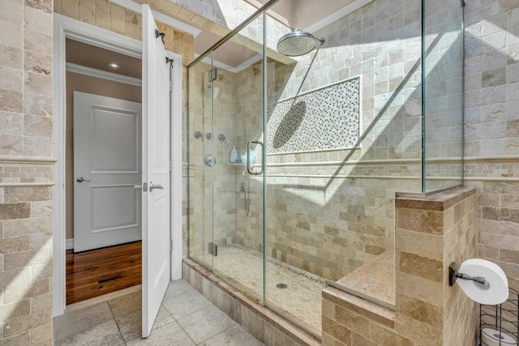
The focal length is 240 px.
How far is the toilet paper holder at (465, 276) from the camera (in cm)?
85.0
